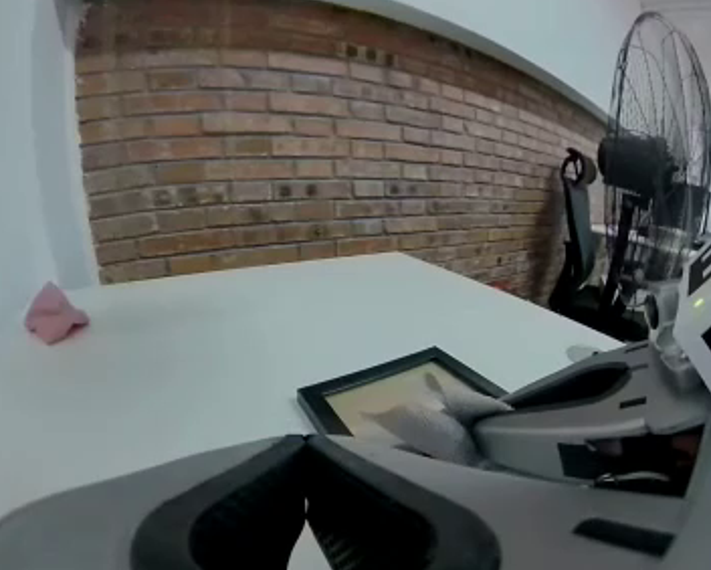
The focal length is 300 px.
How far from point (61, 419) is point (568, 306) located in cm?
188.9

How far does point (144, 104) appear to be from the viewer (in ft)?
1.792

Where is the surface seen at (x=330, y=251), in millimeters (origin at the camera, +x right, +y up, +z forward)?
(-75, 102, 916)

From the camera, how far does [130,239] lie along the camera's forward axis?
24.20 inches

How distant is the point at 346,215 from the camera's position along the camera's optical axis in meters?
0.909

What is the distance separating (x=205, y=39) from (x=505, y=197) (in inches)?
49.55

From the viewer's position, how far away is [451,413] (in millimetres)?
172

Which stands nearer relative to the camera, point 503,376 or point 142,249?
point 503,376

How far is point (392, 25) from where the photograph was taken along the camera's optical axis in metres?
0.804

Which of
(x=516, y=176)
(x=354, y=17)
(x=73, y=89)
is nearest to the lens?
(x=73, y=89)

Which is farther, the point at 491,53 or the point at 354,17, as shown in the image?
the point at 491,53

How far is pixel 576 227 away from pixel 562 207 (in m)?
0.389

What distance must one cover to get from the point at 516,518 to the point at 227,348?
0.299 metres

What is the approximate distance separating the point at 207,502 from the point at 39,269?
627mm

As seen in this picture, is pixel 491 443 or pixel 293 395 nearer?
pixel 491 443

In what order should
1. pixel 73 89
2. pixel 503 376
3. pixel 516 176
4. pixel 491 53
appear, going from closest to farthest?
pixel 503 376 → pixel 73 89 → pixel 491 53 → pixel 516 176

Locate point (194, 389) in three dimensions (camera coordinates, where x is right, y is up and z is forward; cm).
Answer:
(-13.7, -9.1, 23.1)

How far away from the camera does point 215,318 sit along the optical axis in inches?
14.36

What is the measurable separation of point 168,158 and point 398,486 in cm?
79.4

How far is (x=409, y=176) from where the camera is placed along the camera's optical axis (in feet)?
3.244

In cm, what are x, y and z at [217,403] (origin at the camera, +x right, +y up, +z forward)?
(-11.0, -9.7, 21.9)

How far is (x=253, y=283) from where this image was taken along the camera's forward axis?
0.498m

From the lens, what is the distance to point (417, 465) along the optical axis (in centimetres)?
8.4
